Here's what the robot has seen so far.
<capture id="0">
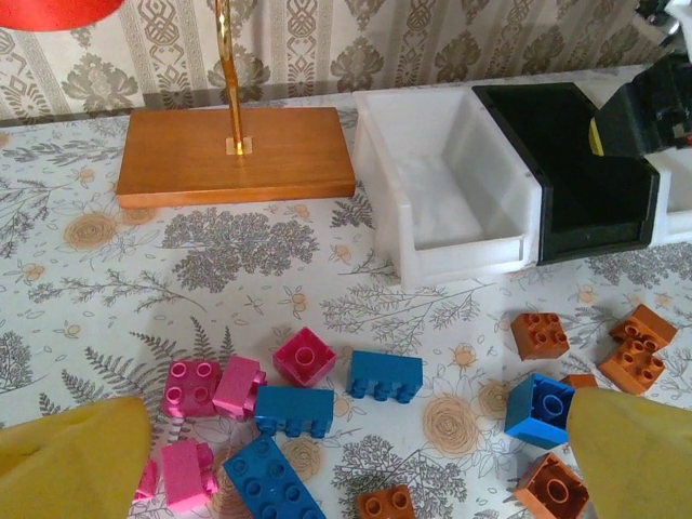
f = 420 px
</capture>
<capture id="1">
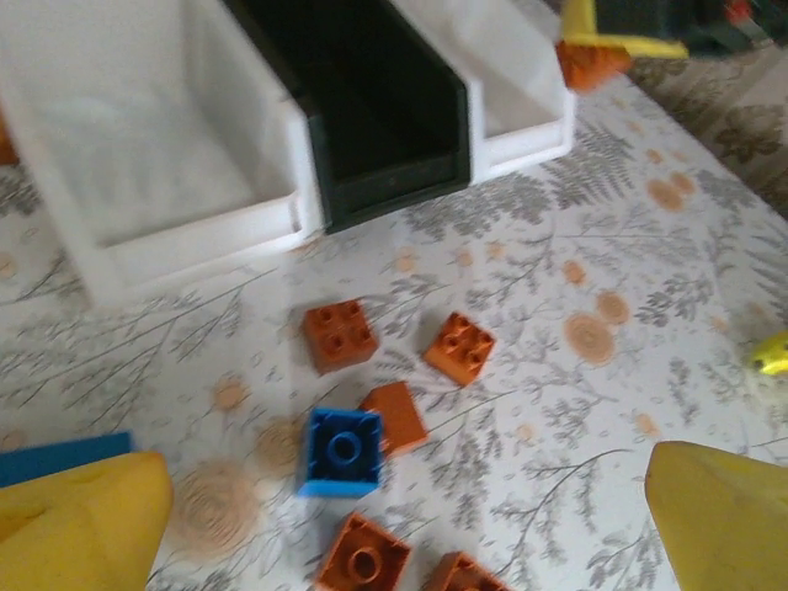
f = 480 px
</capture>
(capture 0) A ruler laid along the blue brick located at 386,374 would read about five centimetres.
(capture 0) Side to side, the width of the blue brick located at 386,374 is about three centimetres.
